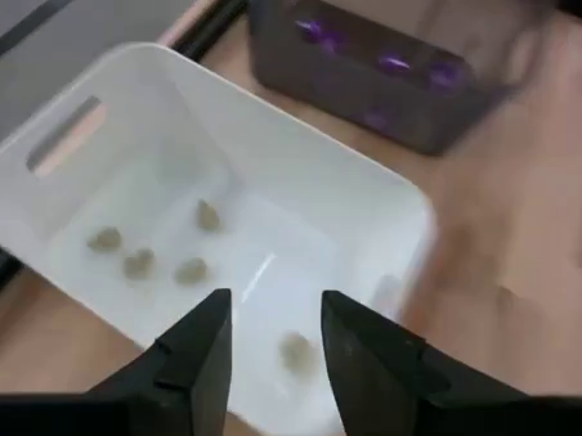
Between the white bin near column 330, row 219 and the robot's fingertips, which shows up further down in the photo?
The robot's fingertips are further down in the photo.

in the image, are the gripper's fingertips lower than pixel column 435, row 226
Yes.

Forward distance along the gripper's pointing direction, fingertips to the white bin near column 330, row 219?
153 millimeters in the pointing direction.

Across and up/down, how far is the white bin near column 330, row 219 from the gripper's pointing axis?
Go 46 millimeters to the right and 25 millimeters down.

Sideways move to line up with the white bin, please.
Roughly 46 millimeters to the right.

